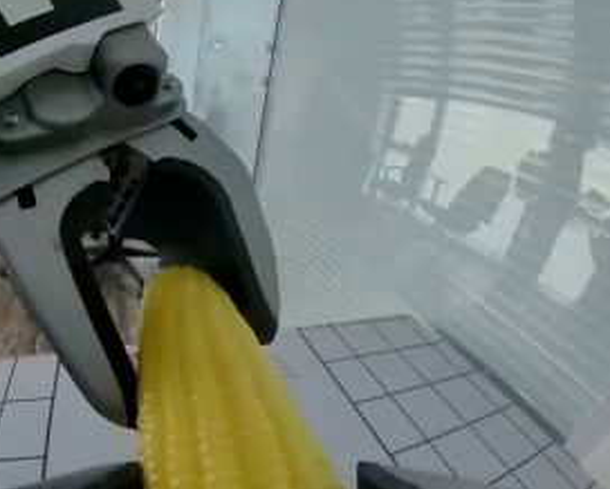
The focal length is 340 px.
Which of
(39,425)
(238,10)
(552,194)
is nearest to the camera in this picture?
(39,425)

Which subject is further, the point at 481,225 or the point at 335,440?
the point at 481,225

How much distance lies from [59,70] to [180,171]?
62mm

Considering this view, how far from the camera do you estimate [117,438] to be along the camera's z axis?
0.225m

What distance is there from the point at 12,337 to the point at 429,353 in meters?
1.608

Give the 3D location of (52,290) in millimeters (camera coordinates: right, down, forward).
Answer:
(-80, 12, 88)

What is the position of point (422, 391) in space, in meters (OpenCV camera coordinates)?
(0.145, 0.169, 0.373)

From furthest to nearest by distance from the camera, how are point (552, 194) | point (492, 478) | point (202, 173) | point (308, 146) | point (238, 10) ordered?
point (238, 10) → point (308, 146) → point (552, 194) → point (492, 478) → point (202, 173)

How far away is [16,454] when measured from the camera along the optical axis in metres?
0.177

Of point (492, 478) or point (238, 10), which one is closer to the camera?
point (492, 478)

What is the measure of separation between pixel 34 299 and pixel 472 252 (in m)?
0.522

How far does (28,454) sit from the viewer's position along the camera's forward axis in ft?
0.597

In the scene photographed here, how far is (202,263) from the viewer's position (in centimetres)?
16.3

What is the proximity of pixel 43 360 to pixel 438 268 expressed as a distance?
22.28 inches

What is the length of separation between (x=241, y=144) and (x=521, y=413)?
121.1cm

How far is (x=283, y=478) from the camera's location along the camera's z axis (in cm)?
6.1

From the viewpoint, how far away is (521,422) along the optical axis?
0.347 meters

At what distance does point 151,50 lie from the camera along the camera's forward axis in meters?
0.107

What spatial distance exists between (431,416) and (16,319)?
174.2 cm

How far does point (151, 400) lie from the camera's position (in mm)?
85

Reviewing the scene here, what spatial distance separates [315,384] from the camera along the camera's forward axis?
1.141ft

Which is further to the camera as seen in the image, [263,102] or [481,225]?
[263,102]

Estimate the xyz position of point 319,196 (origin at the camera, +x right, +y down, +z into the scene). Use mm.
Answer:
(36, -118, 839)
